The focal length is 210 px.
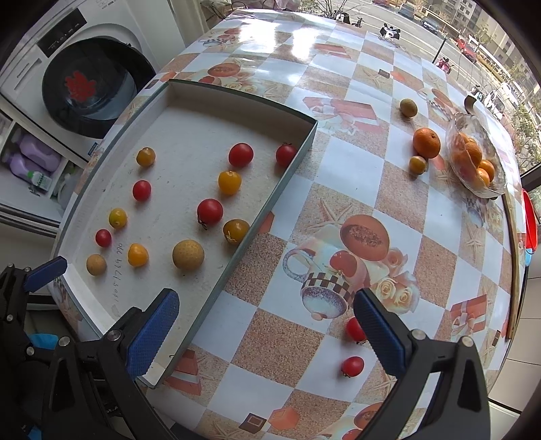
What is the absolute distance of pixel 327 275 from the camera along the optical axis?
175 millimetres

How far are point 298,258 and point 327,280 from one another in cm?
3.3

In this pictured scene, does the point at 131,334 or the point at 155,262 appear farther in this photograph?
the point at 155,262

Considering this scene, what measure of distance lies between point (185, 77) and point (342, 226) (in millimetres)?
317

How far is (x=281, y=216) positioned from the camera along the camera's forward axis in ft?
0.619

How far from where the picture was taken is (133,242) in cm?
18.7

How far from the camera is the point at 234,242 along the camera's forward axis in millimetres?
167

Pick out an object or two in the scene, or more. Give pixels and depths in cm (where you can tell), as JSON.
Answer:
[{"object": "longan", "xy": [408, 107], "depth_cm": 19.0}, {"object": "patterned tablecloth", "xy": [338, 169], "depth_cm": 19.5}, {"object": "glass bowl", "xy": [487, 193]}, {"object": "small yellow fruit", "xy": [418, 165], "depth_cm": 17.6}, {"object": "shallow white tray", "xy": [271, 203], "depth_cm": 16.9}]

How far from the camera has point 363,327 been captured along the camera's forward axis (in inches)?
3.61

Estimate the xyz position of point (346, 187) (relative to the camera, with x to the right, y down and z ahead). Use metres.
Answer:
(0.079, -0.043, 0.190)

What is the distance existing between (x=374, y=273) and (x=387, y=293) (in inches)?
0.99

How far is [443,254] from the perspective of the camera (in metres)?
0.168

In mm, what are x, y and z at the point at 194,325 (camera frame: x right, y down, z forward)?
(-55, 72, 143)

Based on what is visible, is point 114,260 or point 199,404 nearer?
point 199,404

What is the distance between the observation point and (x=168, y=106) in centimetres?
22.9

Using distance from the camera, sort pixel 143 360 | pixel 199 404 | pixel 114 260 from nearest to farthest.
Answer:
pixel 143 360 < pixel 199 404 < pixel 114 260

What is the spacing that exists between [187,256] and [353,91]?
11.20 inches

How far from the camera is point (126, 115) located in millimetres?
239
